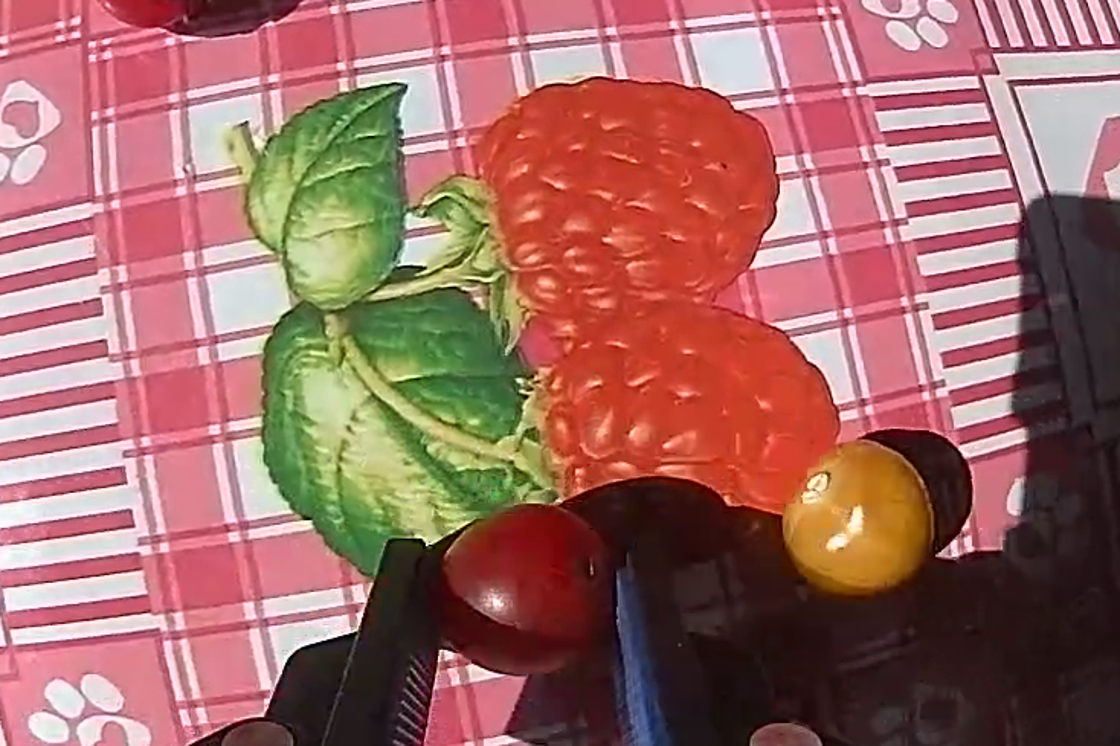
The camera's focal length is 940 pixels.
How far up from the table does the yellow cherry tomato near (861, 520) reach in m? 0.020 meters
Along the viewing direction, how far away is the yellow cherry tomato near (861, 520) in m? 0.120 meters
